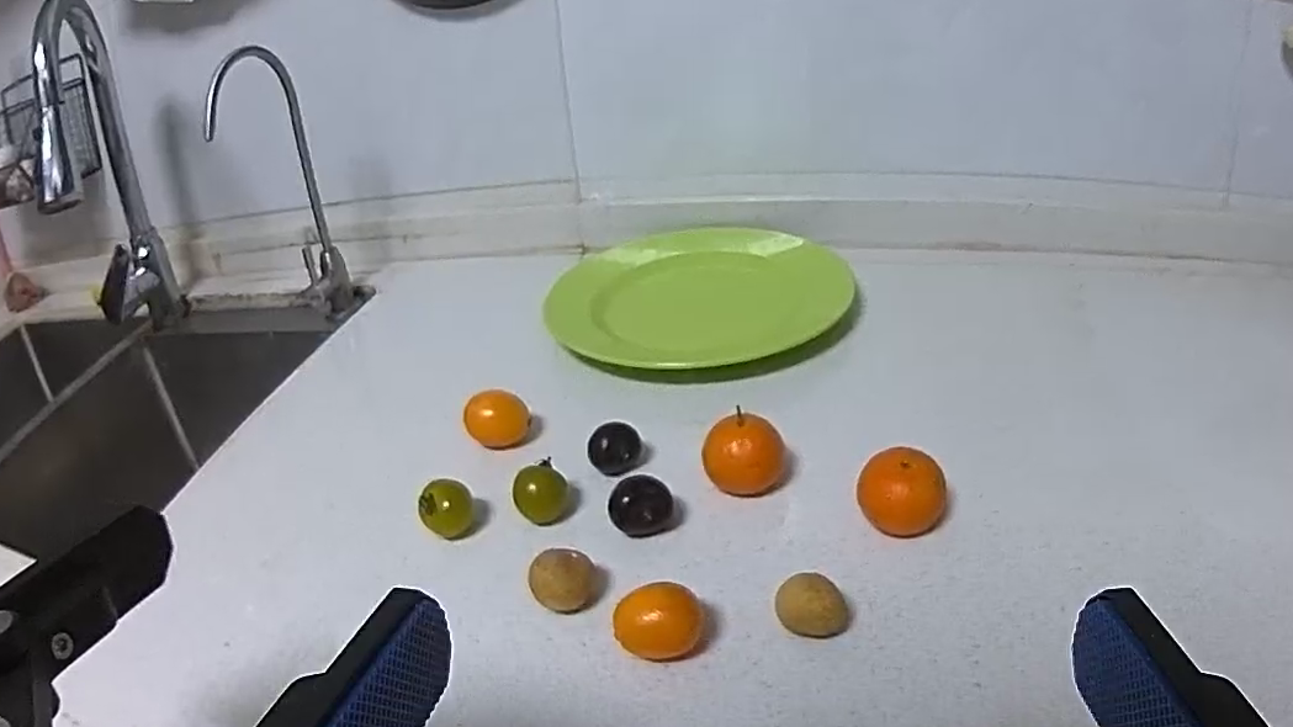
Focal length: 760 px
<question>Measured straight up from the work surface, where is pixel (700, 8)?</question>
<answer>Its height is 20.6 cm.</answer>
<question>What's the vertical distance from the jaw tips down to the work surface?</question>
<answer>I'd estimate 14.6 cm.</answer>
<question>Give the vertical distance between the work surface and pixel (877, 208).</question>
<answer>Its height is 3.6 cm.</answer>
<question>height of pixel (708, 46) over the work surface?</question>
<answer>It's 17.3 cm up.</answer>
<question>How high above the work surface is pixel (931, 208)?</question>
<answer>Its height is 3.7 cm.</answer>
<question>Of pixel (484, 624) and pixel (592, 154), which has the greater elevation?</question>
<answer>Pixel (592, 154) is higher.</answer>
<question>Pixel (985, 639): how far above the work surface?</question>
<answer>It's 0.0 cm up.</answer>
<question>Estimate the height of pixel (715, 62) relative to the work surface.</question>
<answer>Its height is 16.0 cm.</answer>
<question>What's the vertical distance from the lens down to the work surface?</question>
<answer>The camera is at 24.4 cm.</answer>
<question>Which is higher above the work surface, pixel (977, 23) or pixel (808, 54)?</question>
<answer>It's pixel (977, 23).</answer>
